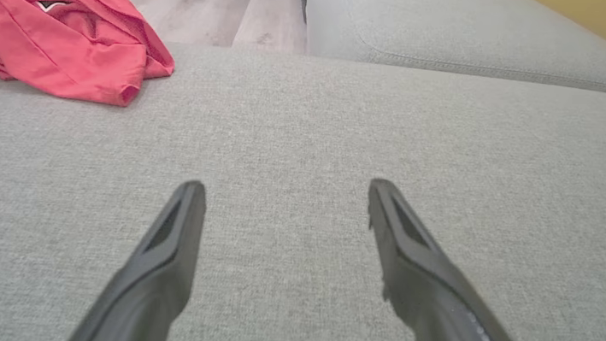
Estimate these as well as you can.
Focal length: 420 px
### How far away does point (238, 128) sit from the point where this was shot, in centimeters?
29.1

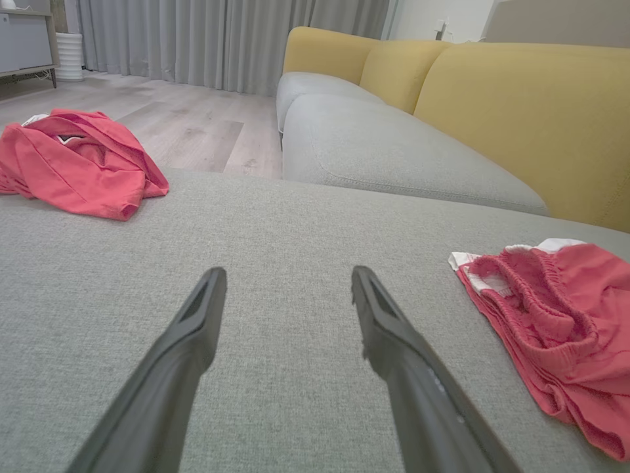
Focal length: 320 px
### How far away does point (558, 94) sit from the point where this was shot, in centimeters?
82.6

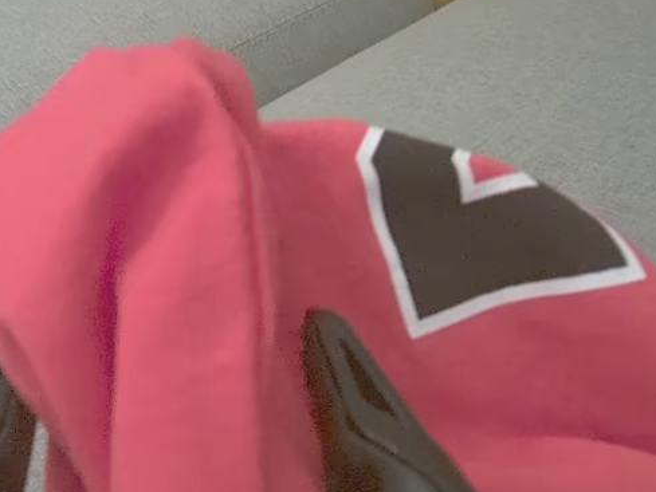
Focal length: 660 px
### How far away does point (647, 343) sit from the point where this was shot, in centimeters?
12.0

